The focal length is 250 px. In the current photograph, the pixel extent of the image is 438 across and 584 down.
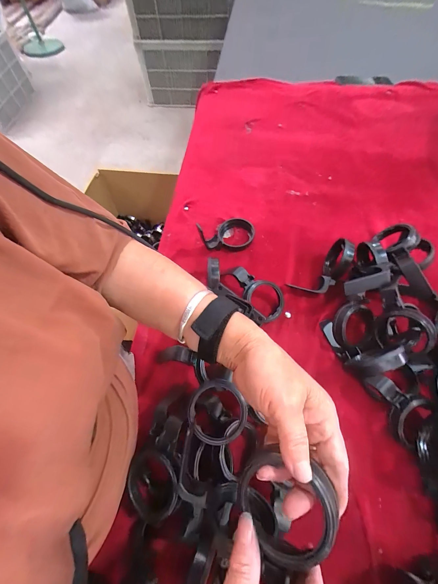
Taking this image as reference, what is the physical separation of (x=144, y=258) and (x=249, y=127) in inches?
30.07

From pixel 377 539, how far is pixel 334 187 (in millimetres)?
633

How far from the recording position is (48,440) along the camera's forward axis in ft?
0.53

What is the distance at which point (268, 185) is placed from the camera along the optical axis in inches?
24.16

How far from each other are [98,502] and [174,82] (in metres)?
2.75

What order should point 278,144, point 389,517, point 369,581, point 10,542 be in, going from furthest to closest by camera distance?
point 278,144 → point 389,517 → point 369,581 → point 10,542

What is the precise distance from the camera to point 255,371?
194mm

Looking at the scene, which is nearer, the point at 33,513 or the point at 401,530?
the point at 33,513

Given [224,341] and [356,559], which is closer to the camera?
[224,341]

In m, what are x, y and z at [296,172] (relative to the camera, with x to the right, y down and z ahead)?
(0.194, -0.300, 0.628)

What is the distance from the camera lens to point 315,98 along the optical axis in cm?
72.8

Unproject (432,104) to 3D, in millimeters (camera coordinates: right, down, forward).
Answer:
(643, -565, 755)

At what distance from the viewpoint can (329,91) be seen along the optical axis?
0.72 meters

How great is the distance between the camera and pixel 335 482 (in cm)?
18.3

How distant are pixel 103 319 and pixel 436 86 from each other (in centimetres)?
113.8

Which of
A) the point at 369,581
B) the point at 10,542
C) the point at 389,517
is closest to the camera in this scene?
the point at 10,542

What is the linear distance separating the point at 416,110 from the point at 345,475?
103.5 cm

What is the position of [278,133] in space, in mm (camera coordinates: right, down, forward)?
(166, -443, 700)

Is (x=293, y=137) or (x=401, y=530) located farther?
(x=293, y=137)

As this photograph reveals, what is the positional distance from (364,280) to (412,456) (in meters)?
0.24

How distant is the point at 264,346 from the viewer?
0.21 m

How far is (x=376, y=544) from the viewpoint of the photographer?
11.64 inches

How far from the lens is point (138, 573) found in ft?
0.91
